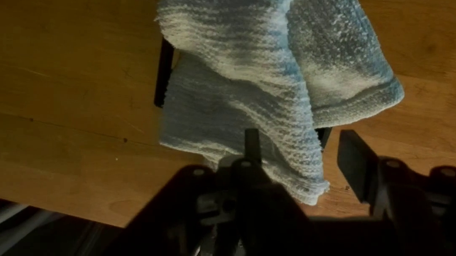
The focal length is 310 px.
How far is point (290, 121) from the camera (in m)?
0.184
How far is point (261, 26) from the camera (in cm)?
16.7
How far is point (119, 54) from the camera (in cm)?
37.1
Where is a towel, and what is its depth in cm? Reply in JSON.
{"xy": [283, 71], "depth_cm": 17.4}
